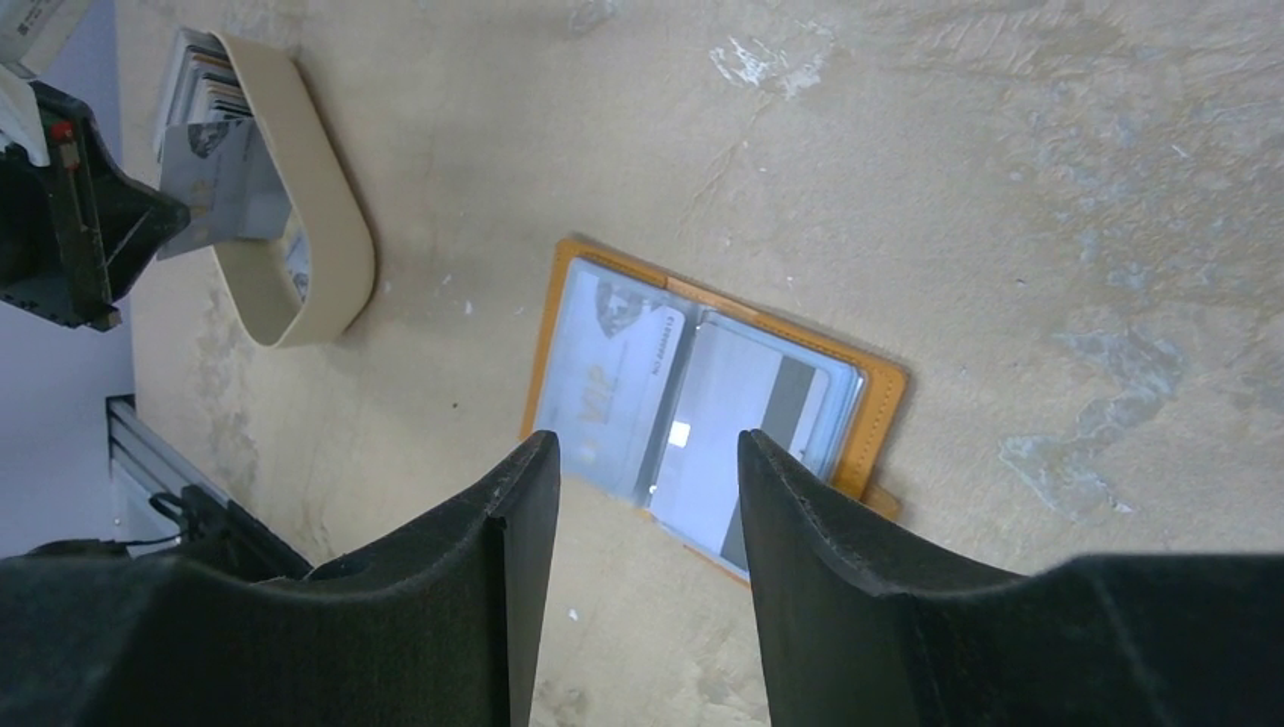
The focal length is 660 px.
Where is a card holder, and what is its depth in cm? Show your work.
Position in the image: (671, 367)
Opposite edges: (667, 527), (756, 309)
Size in the image = √((756 - 667)² + (527 - 309)²) = 235 px
True size ≈ 9.7 cm
Depth = focal length × true size / size in the image = 660 × 9.7 / 235 = 27.2 cm
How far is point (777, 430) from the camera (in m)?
0.237
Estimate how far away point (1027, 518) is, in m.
0.203
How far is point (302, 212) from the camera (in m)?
0.340
